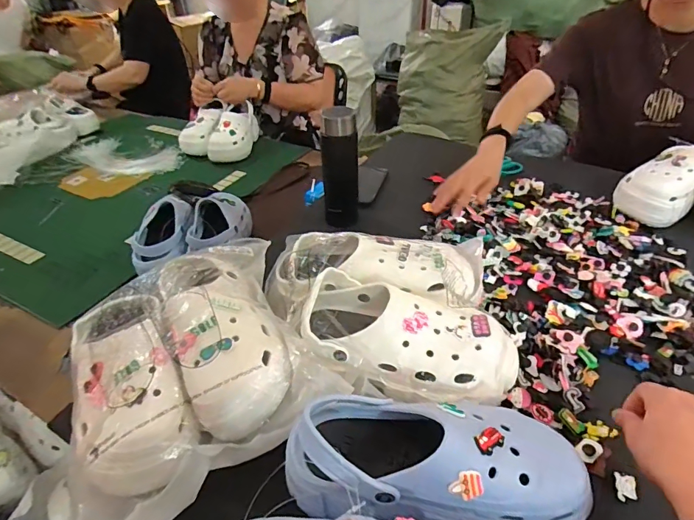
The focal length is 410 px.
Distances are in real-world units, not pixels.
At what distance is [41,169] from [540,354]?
4.434ft

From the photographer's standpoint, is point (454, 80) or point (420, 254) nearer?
point (420, 254)

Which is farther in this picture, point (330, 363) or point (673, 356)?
point (673, 356)

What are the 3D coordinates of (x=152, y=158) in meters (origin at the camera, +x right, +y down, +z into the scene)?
(-0.582, -0.303, 1.230)

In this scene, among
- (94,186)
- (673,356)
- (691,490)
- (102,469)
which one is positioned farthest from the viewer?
(94,186)

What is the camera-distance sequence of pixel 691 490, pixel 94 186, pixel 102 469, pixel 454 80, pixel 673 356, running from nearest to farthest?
pixel 691 490 < pixel 102 469 < pixel 673 356 < pixel 94 186 < pixel 454 80

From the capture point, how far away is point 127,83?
5.488 feet

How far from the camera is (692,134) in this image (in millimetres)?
888

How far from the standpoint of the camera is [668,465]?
0.313m

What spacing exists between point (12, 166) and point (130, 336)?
100.6 centimetres

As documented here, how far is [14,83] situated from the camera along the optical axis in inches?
70.39

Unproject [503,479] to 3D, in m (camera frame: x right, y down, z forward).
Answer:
(0.125, 0.176, 0.329)

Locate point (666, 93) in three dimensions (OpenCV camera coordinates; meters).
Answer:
(0.676, -0.352, 0.871)

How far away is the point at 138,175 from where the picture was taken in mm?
1177

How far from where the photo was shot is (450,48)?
213.9 centimetres

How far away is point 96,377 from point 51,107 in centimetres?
134.2

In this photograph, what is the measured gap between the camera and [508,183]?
0.892 meters

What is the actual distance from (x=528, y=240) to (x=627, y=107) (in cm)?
48.6

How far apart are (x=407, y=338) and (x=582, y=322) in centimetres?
27.4

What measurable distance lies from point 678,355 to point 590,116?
0.658 metres

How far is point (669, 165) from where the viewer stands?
0.727 meters

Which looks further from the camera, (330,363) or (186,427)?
(330,363)

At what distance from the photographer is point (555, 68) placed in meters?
0.935
